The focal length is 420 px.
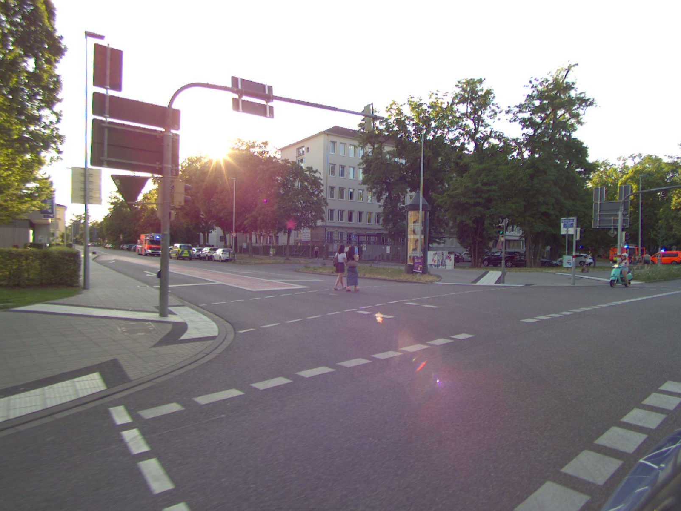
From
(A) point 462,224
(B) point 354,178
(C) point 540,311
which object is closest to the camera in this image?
(C) point 540,311

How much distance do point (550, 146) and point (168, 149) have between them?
34.8 metres

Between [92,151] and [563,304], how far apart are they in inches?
501

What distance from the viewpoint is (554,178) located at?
35.8 m

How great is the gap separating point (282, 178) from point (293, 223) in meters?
5.80

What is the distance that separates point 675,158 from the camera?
252 ft

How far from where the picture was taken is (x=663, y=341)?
7.47 m

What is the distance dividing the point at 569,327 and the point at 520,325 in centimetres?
98

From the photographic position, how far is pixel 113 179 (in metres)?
9.00

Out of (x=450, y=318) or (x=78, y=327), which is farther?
(x=450, y=318)

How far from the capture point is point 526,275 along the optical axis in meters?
27.8

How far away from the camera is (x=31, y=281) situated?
43.4ft

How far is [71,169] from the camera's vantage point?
46.0 ft

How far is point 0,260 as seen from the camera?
1282cm

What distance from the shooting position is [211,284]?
1753 centimetres

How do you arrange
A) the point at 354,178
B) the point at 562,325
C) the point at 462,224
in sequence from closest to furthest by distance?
the point at 562,325 → the point at 462,224 → the point at 354,178

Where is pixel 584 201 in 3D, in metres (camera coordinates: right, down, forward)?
(21.07, -4.55, 37.99)

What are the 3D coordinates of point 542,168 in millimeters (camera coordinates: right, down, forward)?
(17131, -7174, 37158)

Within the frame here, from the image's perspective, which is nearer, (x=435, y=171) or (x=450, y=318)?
(x=450, y=318)

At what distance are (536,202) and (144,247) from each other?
2024 inches

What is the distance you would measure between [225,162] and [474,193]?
3218 centimetres

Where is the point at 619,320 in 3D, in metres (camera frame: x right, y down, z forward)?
(6.11, 1.36, 9.71)
